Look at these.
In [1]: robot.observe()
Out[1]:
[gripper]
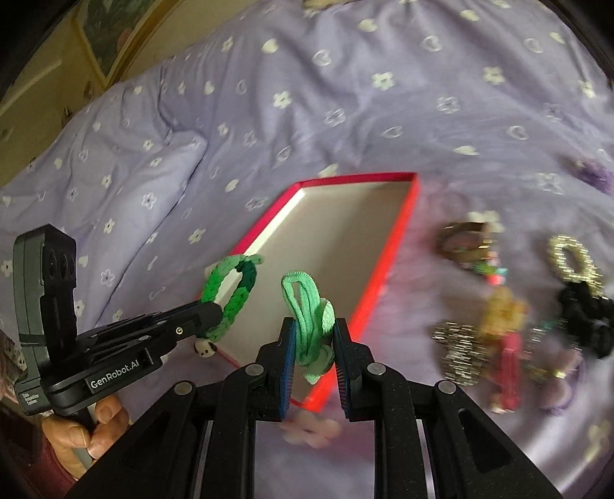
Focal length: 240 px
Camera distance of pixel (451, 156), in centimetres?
~27.7 centimeters
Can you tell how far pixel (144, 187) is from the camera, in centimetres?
~52.9 centimeters
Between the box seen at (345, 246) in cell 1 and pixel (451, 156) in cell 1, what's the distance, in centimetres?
~21.7 centimeters
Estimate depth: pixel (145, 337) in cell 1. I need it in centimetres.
~10.8 centimeters
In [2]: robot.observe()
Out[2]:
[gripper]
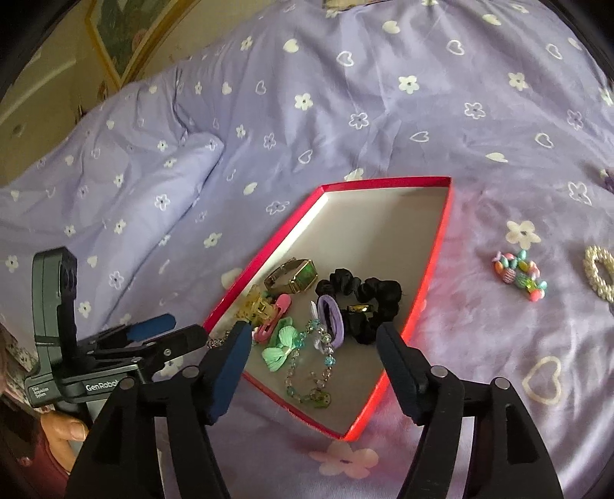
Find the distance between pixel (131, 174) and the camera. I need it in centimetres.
~58.6 centimeters
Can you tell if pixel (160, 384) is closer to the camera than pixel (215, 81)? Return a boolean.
true
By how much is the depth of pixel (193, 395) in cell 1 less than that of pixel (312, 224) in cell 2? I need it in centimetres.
28.6 centimeters
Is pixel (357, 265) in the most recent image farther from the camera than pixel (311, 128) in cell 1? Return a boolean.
false
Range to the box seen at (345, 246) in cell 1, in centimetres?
~27.0 centimeters
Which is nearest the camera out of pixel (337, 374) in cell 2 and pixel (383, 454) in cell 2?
pixel (383, 454) in cell 2
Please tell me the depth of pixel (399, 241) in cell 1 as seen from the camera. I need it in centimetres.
~23.0 centimeters
